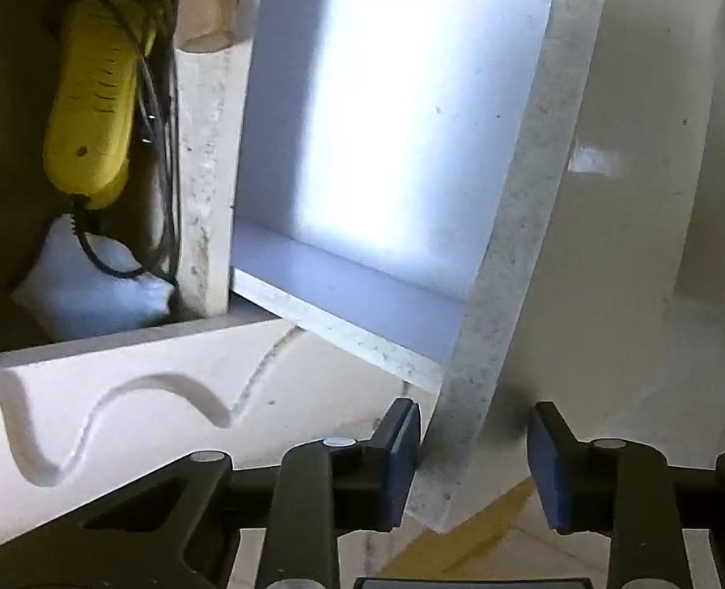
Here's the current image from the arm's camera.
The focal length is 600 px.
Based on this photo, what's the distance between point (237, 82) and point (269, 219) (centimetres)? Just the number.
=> 13.3
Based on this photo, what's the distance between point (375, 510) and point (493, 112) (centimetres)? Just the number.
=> 19.0
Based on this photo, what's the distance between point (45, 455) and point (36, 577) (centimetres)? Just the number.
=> 18.4
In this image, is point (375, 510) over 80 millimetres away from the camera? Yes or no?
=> Yes
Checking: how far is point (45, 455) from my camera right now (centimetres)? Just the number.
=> 21.9
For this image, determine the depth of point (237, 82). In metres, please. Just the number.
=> 0.243
